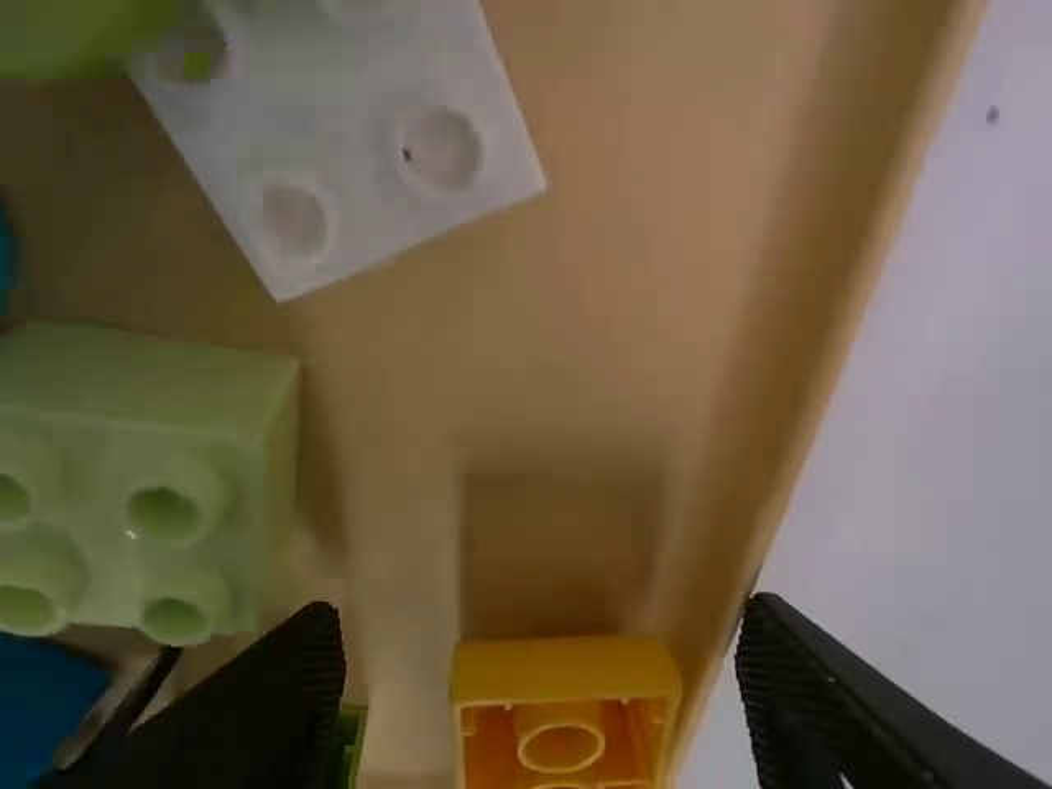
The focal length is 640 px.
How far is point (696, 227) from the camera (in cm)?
7.7
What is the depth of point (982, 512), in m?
0.109
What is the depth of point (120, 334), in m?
0.078
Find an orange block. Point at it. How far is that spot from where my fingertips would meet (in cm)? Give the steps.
Where the fingertips would meet: pixel (543, 633), depth: about 9.5 cm
Orange block: pixel (562, 673), depth: about 8.8 cm
Ahead = object depth - fingertip depth = 8.8 - 9.5 = -0.7 cm
Right of the fingertips: about 0.3 cm
Down from the fingertips: about 0.3 cm
Total distance = sqrt(ahead^2 + right^2 + down^2) = sqrt((-0.7)^2 + 0.3^2 + 0.3^2) = 0.8 cm
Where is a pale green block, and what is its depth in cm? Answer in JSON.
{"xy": [138, 479], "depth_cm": 6.5}
